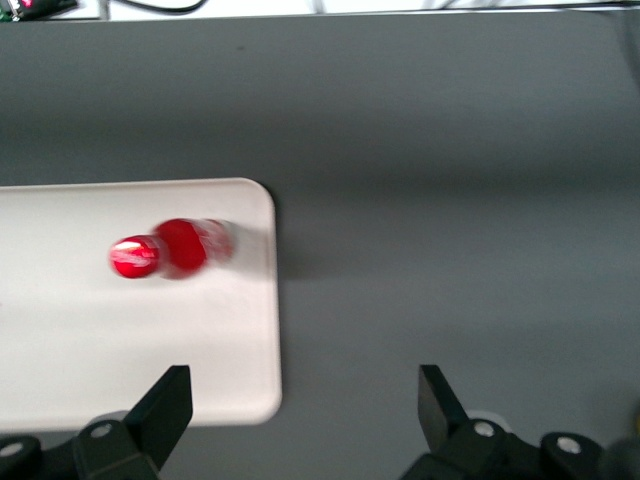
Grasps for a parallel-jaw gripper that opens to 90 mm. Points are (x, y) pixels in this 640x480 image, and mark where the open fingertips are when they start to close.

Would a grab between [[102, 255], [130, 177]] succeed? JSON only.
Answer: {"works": false, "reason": "misses"}

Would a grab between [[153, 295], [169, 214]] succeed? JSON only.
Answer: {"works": true}

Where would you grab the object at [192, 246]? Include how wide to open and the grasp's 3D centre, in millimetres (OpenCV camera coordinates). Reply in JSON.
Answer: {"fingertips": [[162, 216], [172, 290]], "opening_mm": 53, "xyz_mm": [-110, 9, 269]}

